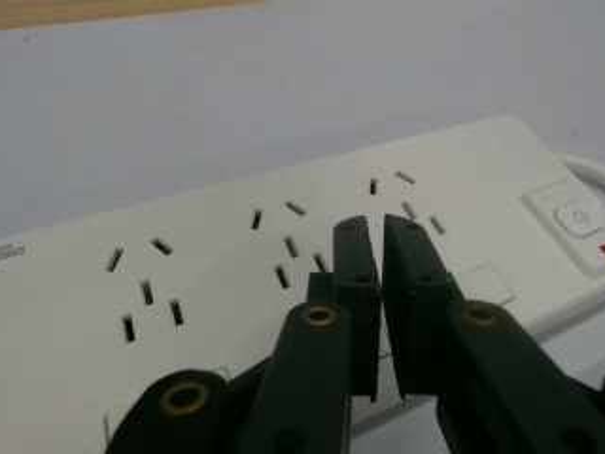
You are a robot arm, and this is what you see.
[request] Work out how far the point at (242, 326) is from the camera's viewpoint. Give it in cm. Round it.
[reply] 12
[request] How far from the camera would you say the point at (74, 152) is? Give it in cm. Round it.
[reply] 18
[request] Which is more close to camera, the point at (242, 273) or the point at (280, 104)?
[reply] point at (242, 273)
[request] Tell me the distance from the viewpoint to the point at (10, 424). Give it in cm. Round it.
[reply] 10
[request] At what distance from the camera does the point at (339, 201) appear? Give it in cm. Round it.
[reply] 14
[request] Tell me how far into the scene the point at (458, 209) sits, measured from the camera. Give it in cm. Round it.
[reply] 14
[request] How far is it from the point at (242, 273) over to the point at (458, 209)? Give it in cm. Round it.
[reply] 8
